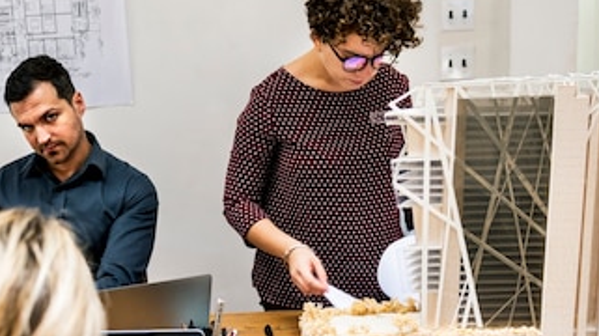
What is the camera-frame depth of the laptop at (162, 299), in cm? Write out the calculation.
Edges: (103, 304), (212, 301)
True span parallel to the image plane ≈ 18.8 cm
Span in pixels = √((212 - 103)² + (304 - 301)²) = 109 px
Focal length ≈ 870 px
Depth = focal length × true span / span in pixels = 870 × 18.8 / 109 = 150.1 cm
